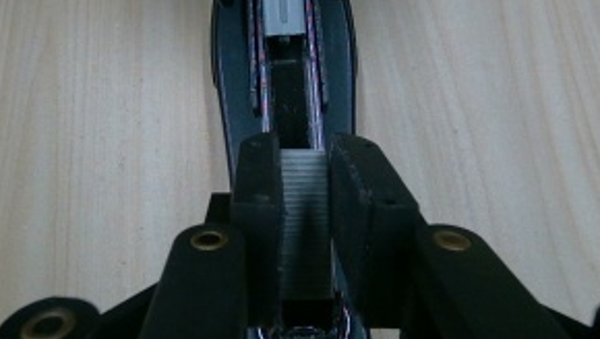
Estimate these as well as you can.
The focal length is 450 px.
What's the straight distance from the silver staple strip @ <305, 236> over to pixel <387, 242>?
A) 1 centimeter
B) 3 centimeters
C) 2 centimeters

B)

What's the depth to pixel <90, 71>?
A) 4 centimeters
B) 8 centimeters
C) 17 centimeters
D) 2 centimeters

C)

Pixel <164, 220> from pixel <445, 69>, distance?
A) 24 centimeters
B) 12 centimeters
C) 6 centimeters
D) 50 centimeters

B)

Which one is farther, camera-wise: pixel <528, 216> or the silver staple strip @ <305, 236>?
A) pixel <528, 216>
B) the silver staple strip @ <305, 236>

A)

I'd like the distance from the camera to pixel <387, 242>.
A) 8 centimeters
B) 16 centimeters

A)

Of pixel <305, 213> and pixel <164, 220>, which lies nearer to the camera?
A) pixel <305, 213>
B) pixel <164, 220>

A)

